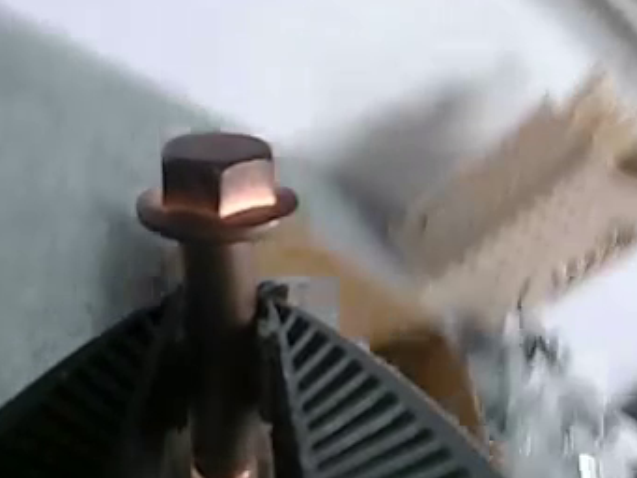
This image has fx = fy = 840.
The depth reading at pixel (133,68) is fifty centimetres.
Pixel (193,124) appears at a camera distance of fifty-three centimetres.
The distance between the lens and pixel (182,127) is fifty-one centimetres.
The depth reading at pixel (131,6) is forty-seven centimetres.
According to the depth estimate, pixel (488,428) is fifty-three centimetres from the camera.
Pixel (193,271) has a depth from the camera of eleven centimetres.
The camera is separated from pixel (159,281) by thirty-seven centimetres.
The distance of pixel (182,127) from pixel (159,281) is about sixteen centimetres.
